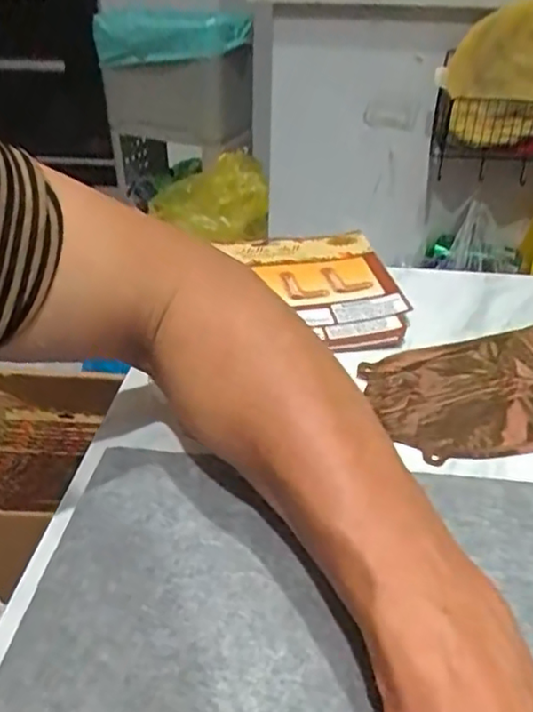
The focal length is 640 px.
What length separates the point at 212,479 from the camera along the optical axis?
359mm

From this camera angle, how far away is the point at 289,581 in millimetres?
304

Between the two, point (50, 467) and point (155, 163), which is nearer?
point (50, 467)

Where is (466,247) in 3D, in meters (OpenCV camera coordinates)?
(0.325, -0.175, 1.045)

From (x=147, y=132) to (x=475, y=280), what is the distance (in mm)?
974

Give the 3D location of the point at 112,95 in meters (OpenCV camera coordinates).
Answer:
(-0.335, -0.565, 1.399)

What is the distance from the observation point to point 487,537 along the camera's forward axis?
1.076 ft

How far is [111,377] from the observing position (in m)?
1.004

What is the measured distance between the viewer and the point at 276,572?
308 mm

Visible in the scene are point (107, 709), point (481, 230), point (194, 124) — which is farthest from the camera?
point (194, 124)

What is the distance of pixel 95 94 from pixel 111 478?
1981mm

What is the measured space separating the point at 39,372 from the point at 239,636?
2.746 ft

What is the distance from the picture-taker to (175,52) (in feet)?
4.045

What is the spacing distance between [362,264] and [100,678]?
0.415 metres

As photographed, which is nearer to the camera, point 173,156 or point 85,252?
point 85,252

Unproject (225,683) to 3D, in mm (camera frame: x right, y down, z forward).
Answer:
(-17, 136, 262)

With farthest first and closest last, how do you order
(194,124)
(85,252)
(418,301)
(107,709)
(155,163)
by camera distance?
(155,163), (194,124), (418,301), (85,252), (107,709)

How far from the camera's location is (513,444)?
39.8 cm

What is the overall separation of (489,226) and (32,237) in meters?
0.885

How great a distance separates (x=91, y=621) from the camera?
287 millimetres

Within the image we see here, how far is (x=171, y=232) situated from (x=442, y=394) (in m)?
0.213

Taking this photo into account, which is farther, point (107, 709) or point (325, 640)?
point (325, 640)

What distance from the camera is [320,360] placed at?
0.312 m
